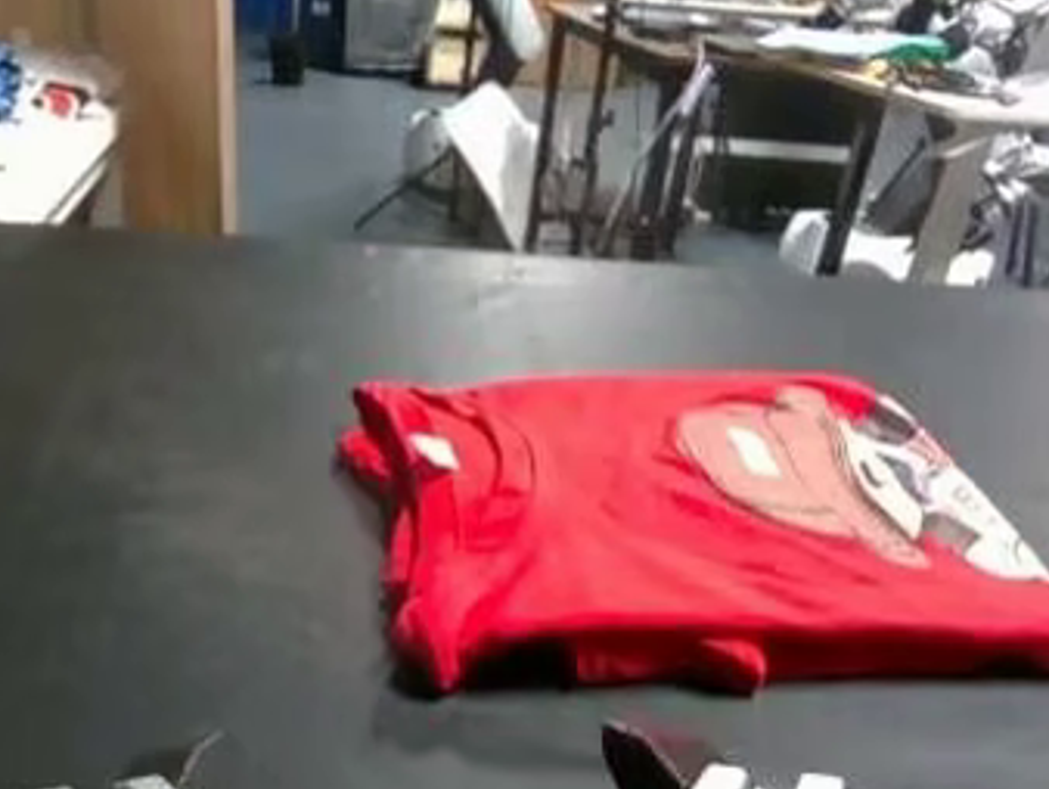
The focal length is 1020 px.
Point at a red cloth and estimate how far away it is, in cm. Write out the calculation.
Location: (727, 532)
Edges: (391, 541), (1009, 525)
Span in the image = √((1009 − 391)² + (541 − 525)²) = 618 px
True span ≈ 27.0 cm
Depth = focal length × true span ÷ span in the image = 1020 × 27.0 ÷ 618 = 44.6 cm
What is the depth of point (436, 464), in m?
0.42
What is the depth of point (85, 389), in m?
0.54
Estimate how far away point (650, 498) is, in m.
0.42
